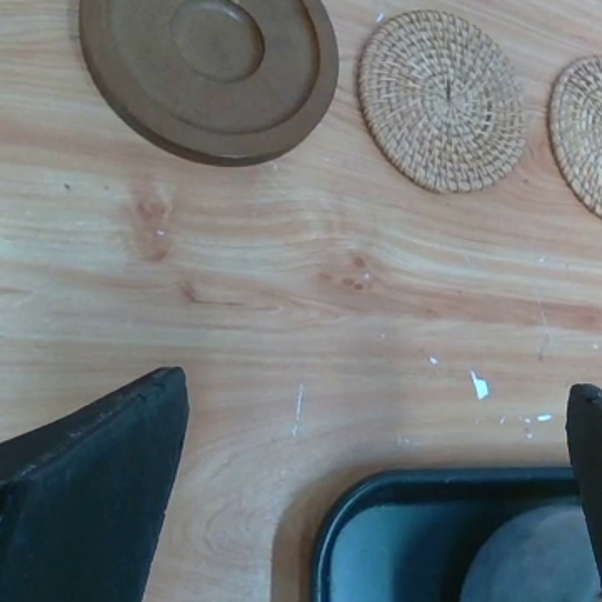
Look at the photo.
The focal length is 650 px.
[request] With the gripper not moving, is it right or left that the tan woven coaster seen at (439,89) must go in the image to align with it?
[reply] left
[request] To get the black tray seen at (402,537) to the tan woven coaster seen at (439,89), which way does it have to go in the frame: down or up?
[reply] up
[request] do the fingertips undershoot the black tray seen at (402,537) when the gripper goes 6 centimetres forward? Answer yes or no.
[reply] No
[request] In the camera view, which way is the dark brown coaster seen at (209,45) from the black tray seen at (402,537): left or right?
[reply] left
